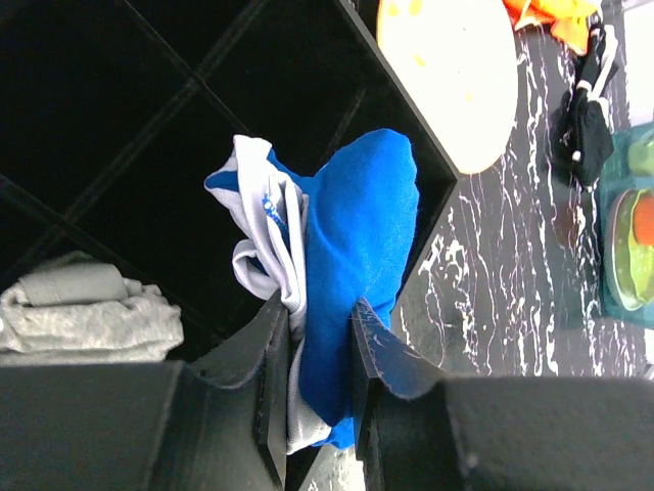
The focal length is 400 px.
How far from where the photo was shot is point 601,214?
2.071 feet

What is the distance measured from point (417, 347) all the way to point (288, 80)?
0.818 ft

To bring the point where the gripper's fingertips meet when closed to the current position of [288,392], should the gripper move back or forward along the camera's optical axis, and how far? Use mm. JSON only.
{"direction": "back", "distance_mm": 33}

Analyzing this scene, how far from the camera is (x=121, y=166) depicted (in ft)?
0.54

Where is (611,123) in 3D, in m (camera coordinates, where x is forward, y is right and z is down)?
(0.655, 0.471, -0.209)

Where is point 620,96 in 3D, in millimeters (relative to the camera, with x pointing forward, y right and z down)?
(681, 505, -264)

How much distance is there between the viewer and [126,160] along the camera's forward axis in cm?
16.6

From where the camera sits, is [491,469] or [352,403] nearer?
[491,469]

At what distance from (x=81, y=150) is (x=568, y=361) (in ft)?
2.08

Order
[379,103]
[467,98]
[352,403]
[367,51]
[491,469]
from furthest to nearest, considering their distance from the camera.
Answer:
[467,98] → [379,103] → [367,51] → [352,403] → [491,469]

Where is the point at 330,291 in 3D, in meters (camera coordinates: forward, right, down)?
(0.123, 0.001, 0.013)

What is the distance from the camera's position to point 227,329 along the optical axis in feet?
0.66

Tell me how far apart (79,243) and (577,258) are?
0.63 metres

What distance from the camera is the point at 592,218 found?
2.001 ft

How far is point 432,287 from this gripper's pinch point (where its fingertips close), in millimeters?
248

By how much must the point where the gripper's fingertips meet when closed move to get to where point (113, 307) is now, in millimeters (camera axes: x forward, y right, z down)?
(6, -82, 4)

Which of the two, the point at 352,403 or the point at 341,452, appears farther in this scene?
the point at 341,452

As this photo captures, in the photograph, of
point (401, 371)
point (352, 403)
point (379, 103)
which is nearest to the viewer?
point (401, 371)

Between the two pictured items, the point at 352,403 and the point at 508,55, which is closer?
the point at 352,403

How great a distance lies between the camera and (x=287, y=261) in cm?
12.7

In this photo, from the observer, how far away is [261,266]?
143mm

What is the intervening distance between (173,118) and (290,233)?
4.07 inches

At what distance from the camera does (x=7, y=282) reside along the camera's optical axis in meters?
0.15

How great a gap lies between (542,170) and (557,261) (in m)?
0.13

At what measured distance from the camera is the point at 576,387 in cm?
3.3

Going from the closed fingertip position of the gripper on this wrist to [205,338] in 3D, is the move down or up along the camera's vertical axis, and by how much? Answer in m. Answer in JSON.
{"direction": "down", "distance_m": 0.024}

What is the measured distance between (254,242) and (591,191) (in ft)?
2.06
